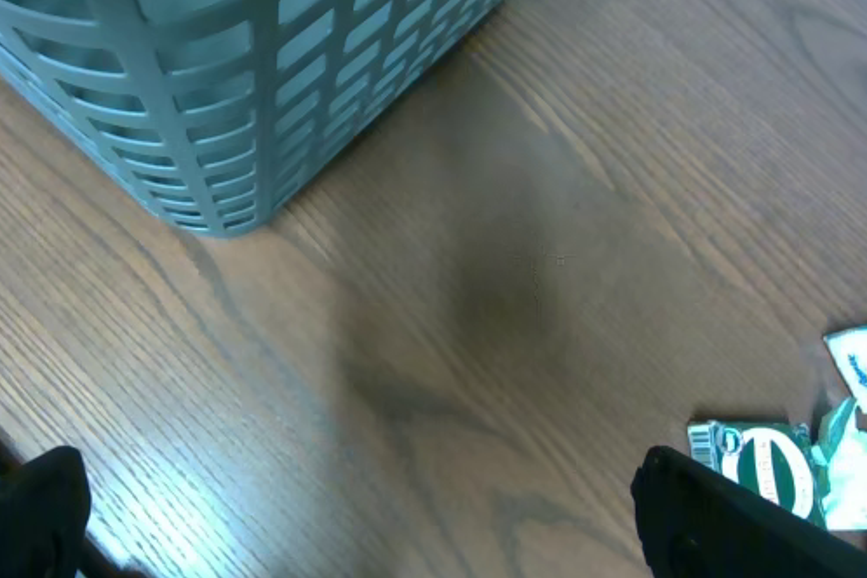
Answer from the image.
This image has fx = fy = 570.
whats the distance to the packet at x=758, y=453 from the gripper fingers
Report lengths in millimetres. ~337mm
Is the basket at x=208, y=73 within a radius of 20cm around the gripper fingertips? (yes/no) Yes
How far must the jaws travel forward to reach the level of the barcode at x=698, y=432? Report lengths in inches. ~7.6in
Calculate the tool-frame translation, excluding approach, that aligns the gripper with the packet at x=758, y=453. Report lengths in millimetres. 235mm to the right / 162mm down
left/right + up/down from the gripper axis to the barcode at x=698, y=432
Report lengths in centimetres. 20.6cm to the right / 15.7cm down
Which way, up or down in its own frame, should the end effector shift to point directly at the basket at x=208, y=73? Up
